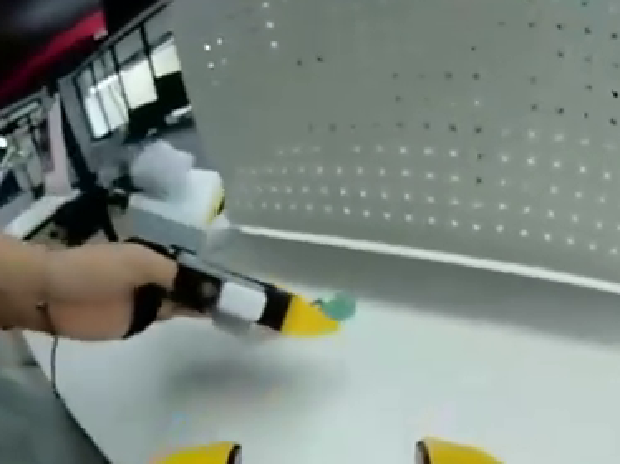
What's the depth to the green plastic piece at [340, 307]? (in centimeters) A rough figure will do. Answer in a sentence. In camera coordinates, the green plastic piece at [340, 307] has a depth of 33 centimetres.
